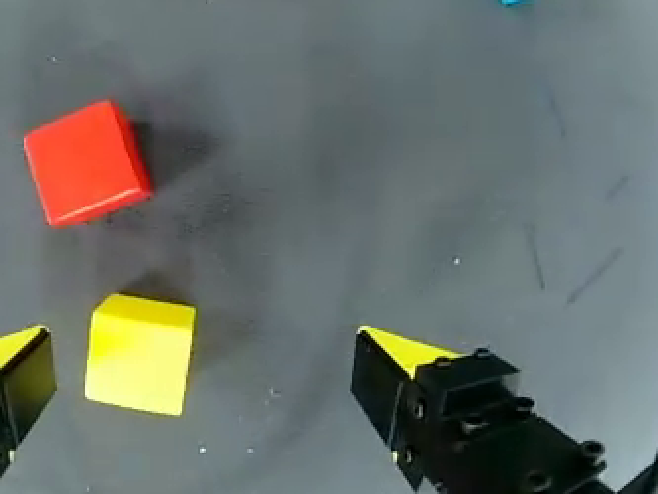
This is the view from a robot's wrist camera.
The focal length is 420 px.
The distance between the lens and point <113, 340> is 10.5 cm.
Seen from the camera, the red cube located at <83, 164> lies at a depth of 10.0 cm.
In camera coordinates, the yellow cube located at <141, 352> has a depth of 10.8 cm.
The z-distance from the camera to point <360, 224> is 15.6 cm.
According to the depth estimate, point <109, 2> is 12.3 cm from the camera.
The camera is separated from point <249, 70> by 14.0 cm.
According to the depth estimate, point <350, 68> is 15.1 cm from the camera.
